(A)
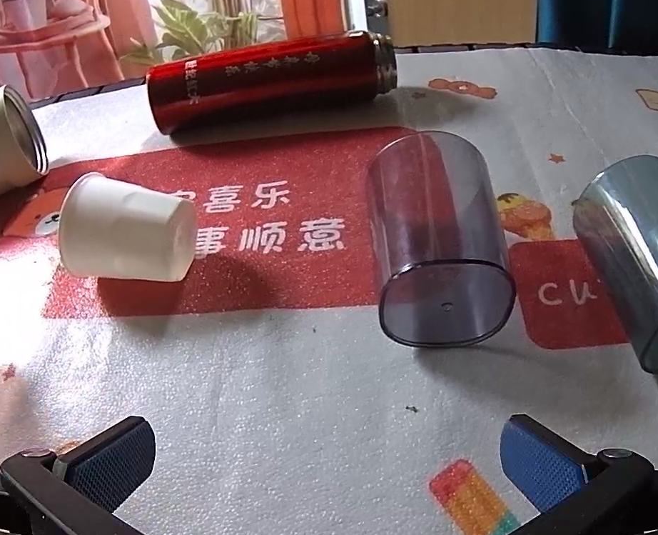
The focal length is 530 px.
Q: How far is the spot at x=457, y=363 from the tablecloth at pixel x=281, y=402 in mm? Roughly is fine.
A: 85
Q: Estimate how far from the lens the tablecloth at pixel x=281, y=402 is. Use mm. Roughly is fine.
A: 241
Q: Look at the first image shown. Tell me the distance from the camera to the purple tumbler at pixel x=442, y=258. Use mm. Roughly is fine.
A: 211
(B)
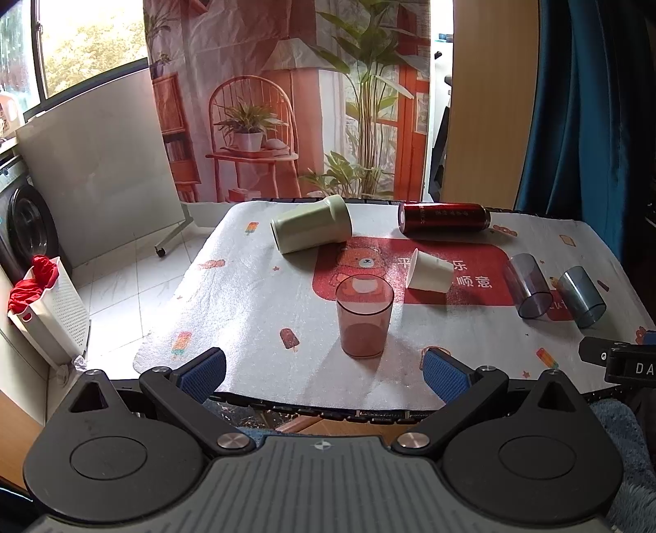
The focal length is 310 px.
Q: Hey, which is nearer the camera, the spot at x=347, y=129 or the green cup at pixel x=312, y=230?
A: green cup at pixel x=312, y=230
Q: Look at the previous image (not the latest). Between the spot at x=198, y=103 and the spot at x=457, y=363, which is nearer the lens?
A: spot at x=457, y=363
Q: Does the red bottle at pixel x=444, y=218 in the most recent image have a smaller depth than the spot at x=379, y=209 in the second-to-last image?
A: no
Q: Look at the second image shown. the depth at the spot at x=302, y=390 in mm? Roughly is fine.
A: 359
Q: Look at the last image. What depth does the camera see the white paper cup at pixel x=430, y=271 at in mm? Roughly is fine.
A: 443
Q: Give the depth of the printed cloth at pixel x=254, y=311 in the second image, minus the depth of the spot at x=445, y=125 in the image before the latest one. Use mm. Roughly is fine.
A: 70
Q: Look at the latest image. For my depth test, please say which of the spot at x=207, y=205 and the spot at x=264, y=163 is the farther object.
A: spot at x=207, y=205
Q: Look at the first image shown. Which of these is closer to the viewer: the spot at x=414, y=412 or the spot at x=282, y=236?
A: spot at x=414, y=412
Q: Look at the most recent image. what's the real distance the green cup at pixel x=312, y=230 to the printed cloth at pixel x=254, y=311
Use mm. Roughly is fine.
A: 176
